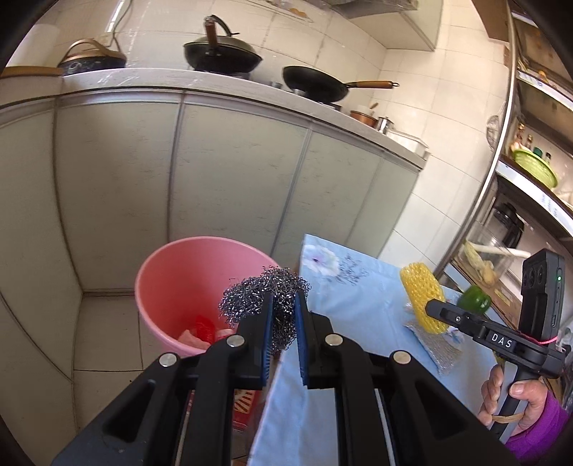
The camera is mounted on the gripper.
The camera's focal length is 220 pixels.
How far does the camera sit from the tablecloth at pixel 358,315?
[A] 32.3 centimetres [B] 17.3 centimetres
[A]
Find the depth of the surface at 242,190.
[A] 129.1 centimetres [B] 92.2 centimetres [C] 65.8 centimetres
[C]
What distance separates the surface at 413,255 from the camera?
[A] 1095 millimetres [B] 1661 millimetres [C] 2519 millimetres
[A]
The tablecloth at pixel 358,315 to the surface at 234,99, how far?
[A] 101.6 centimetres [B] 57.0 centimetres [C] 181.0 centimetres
[B]
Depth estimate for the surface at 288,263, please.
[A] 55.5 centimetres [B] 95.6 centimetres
[B]
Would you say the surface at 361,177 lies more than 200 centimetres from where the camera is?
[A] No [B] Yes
[A]
